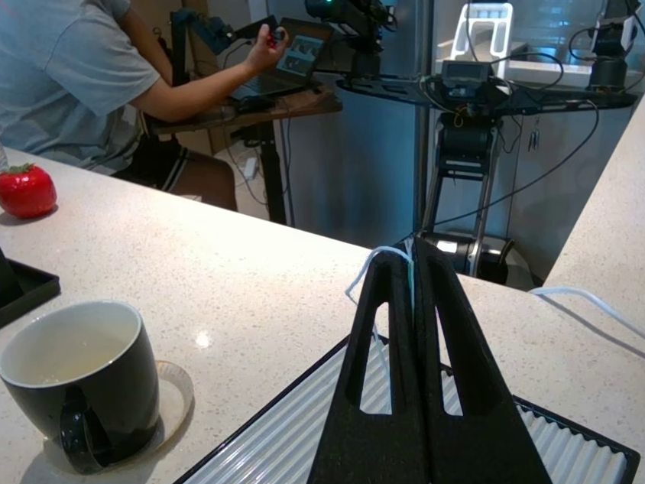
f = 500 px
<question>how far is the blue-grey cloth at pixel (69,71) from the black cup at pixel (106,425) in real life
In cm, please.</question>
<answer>The distance is about 110.8 cm.</answer>
